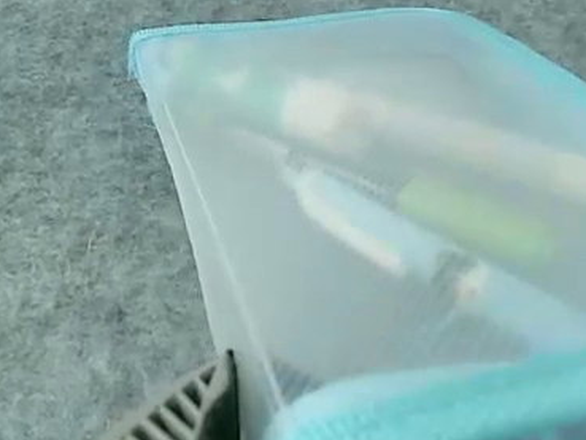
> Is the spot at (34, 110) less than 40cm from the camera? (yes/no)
yes
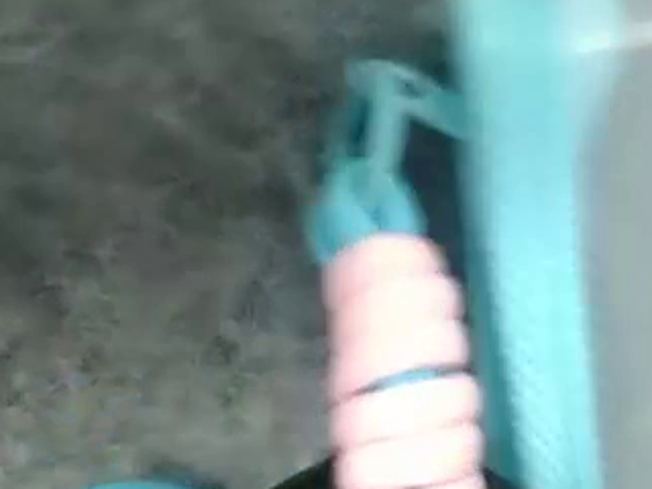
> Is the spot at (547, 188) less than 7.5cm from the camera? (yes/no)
no
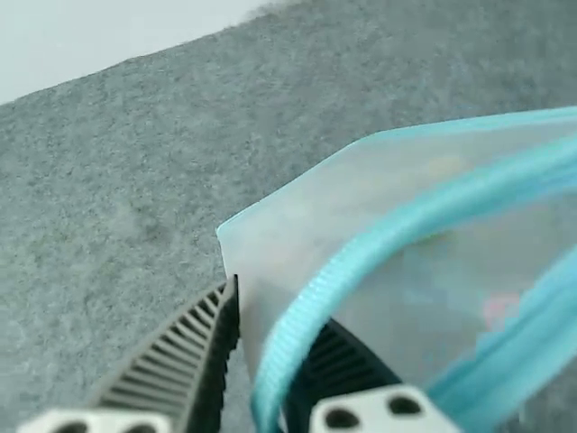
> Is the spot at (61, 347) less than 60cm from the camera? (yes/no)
yes
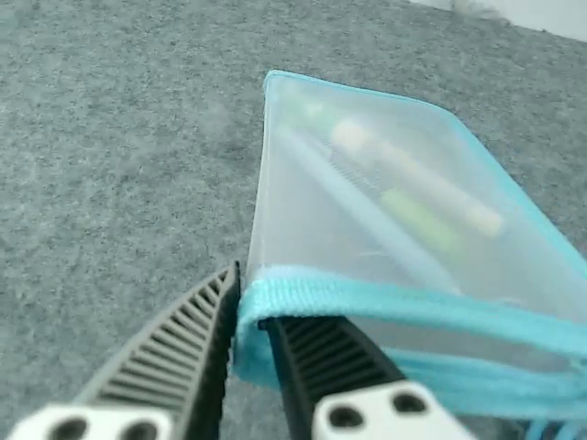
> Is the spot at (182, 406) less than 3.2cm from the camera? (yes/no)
no
